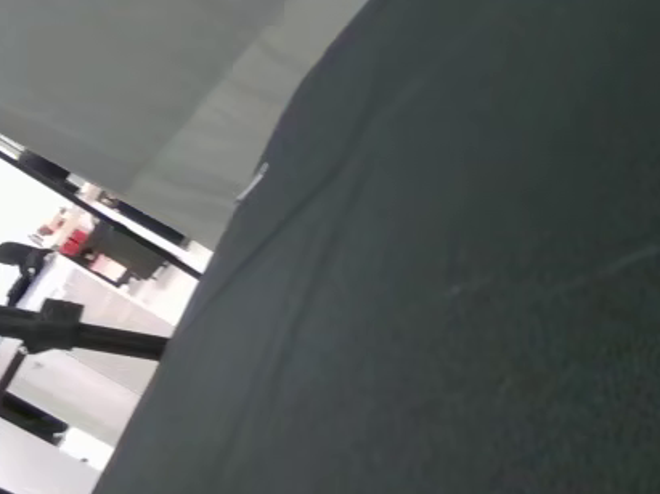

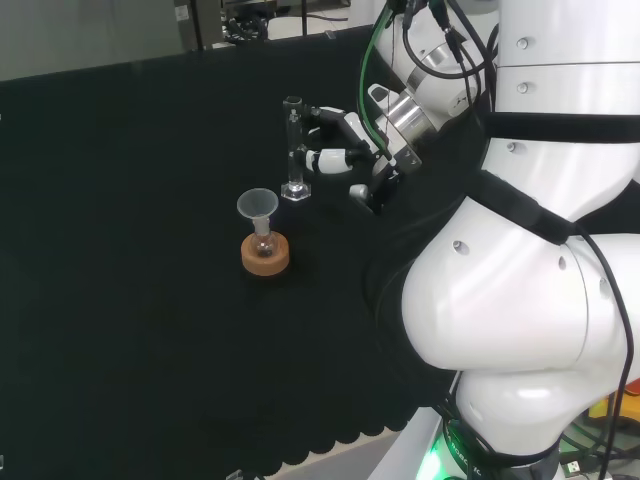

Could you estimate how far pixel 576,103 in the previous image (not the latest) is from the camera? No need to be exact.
about 325 millimeters
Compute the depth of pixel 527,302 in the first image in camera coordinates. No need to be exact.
about 273 millimeters
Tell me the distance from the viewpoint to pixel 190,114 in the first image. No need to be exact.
about 2047 millimeters
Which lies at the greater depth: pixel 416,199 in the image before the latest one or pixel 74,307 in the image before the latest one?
pixel 74,307 in the image before the latest one
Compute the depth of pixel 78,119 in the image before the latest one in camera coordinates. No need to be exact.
about 2077 millimeters
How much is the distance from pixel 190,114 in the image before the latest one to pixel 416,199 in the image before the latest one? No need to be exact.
about 1685 millimeters
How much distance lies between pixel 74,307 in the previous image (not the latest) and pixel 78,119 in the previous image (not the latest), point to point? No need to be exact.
about 1382 millimeters
